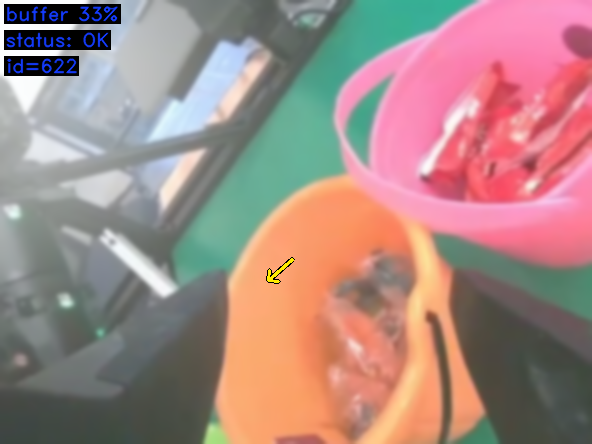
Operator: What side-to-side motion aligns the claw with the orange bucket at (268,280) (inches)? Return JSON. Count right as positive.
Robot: {"right_in": -1.4}
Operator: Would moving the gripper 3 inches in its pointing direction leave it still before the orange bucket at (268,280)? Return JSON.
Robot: {"answer": true}
